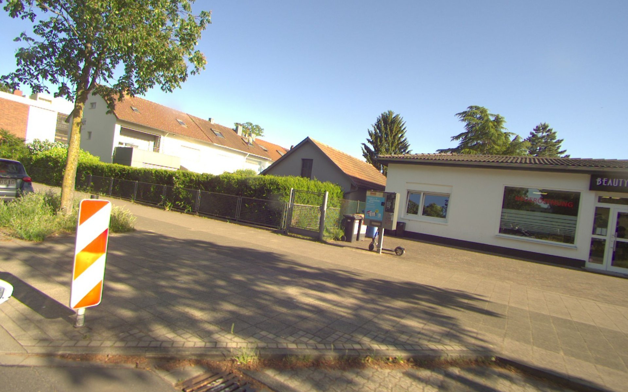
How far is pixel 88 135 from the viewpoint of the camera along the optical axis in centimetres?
3042

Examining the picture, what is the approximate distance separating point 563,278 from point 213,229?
10.6 m

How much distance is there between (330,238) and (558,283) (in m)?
6.55

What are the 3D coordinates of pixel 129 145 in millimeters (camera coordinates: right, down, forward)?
(-17074, -5243, 29684)

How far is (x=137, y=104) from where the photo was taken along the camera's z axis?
32062 millimetres

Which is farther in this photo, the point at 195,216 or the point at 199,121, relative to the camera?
the point at 199,121

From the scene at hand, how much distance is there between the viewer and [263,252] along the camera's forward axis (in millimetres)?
7934

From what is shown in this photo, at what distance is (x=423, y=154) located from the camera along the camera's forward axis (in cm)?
1576

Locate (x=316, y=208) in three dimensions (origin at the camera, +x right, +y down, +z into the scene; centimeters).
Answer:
(6, 16, 1343)

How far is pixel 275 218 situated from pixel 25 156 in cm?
3140

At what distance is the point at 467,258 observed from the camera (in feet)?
34.4

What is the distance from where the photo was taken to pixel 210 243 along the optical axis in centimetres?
822

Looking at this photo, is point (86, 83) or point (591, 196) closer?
point (86, 83)

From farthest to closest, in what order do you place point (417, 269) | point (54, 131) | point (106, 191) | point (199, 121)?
point (54, 131) > point (199, 121) > point (106, 191) > point (417, 269)

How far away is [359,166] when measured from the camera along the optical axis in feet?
66.8

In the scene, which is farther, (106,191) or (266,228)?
(106,191)

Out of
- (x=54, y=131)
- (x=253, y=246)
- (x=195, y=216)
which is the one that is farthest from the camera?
(x=54, y=131)

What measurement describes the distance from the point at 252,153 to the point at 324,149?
79.2 ft

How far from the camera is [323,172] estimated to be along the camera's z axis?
16.5m

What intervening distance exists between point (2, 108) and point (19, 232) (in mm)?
53320

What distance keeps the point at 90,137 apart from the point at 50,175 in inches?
334

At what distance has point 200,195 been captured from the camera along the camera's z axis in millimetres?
14219

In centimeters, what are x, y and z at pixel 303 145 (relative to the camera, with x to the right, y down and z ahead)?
(-65, -307, 1727)
